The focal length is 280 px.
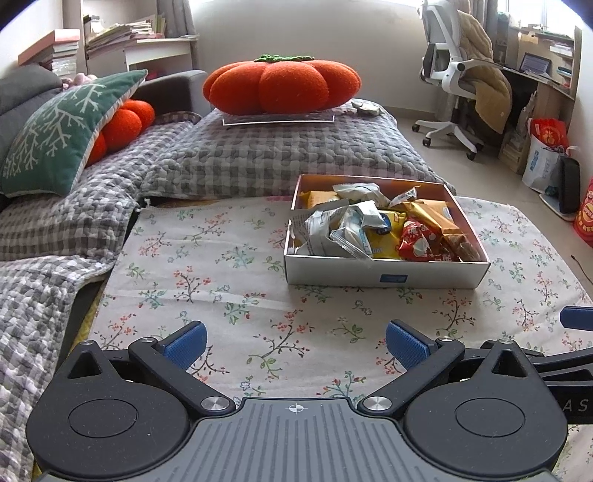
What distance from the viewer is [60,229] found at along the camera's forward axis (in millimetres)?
335

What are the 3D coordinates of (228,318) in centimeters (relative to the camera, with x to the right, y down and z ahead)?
(-7.6, 6.8, 29.5)

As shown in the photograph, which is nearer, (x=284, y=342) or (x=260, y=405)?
(x=260, y=405)

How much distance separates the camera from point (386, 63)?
179.2cm

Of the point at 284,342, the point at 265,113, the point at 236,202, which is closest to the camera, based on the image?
the point at 284,342

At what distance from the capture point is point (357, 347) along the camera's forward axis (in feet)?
0.88

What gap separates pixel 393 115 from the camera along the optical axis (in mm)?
2071

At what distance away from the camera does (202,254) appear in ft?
1.20

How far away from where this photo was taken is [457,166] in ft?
4.56

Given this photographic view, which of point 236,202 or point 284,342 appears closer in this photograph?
point 284,342

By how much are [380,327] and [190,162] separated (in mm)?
413

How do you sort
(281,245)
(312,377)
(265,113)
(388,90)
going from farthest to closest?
(388,90) → (265,113) → (281,245) → (312,377)

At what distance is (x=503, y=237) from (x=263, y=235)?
415mm

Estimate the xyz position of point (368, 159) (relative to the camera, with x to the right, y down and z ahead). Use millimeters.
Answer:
(125, -170, 455)

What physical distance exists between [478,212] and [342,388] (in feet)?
1.40

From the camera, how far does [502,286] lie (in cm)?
31.1

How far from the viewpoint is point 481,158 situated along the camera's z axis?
1528mm

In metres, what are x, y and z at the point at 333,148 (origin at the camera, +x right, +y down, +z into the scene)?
(0.064, -0.191, 0.464)

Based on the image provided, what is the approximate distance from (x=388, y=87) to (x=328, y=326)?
234.9cm

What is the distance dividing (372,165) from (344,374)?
0.35m

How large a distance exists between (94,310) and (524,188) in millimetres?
2013

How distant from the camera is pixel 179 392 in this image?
0.210 feet
